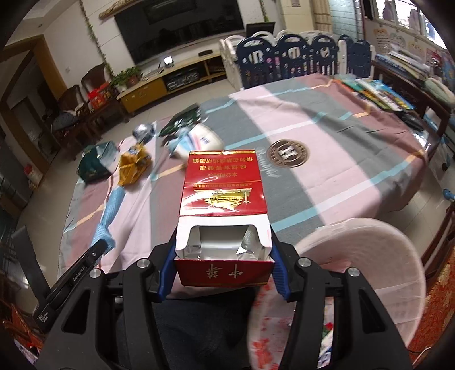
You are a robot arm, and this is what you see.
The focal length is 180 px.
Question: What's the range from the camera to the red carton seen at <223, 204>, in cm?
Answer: The red carton seen at <223, 204> sits about 10.6 cm away.

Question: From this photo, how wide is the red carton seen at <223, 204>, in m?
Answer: Somewhere near 0.053 m.

